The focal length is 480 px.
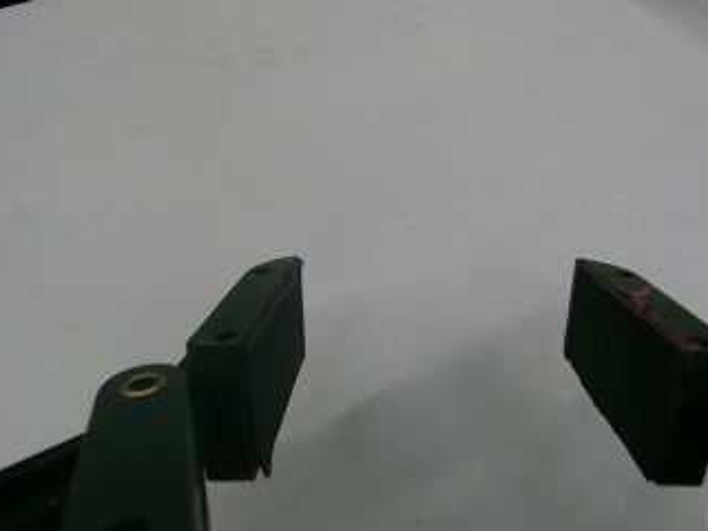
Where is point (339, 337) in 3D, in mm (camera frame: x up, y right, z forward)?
(-20, -4, 137)

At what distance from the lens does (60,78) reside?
0.840 ft

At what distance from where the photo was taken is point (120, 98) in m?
0.24

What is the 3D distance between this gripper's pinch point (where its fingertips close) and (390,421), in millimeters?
33

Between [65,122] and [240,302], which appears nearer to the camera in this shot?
[240,302]

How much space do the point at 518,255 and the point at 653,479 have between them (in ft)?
0.28

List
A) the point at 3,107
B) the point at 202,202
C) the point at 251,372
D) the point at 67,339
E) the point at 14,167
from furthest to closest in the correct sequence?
the point at 3,107 > the point at 14,167 > the point at 202,202 > the point at 67,339 > the point at 251,372

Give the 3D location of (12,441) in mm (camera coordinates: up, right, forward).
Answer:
(-46, -90, 133)

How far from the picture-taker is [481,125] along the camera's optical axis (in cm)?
18.7

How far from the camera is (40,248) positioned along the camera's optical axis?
17.8cm

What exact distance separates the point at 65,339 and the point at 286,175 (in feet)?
0.29

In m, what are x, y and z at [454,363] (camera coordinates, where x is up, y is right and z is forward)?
(-0.026, 0.027, 0.126)

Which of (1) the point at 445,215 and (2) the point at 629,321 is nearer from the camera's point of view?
(2) the point at 629,321

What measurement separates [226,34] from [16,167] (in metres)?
0.12

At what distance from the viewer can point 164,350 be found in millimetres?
143

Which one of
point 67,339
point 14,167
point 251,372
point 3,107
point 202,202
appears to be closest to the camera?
point 251,372

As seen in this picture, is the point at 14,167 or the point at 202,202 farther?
the point at 14,167

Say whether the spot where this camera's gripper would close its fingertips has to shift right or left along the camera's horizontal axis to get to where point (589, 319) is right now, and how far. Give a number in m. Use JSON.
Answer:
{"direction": "right", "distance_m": 0.026}

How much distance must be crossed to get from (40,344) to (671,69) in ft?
0.84

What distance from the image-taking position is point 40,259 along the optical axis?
17.4cm

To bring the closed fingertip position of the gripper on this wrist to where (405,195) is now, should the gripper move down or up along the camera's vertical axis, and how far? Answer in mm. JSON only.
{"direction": "up", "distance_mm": 32}

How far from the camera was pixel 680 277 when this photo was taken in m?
0.13

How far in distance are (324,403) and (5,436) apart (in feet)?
0.28

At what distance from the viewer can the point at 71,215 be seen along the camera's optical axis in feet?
0.61

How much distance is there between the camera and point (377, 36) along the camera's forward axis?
24.2 cm

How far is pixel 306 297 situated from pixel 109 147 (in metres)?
0.12

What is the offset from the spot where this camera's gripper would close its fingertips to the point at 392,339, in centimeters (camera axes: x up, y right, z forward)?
(-1.3, -0.7, 2.1)
